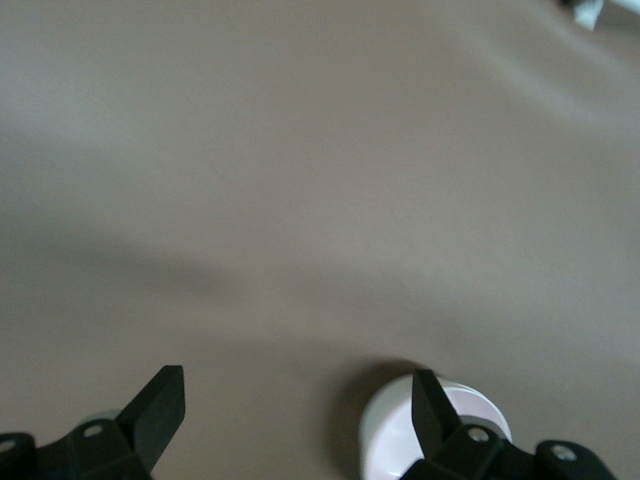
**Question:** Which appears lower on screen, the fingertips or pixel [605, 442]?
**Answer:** pixel [605, 442]

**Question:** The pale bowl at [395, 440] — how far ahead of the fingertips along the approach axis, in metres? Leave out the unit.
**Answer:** 0.118

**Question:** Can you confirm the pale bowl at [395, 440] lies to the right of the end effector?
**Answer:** yes

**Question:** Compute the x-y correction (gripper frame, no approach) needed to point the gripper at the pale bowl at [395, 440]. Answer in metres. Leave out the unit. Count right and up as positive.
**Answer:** 0.065, -0.096

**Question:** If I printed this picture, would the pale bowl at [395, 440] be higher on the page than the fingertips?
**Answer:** no

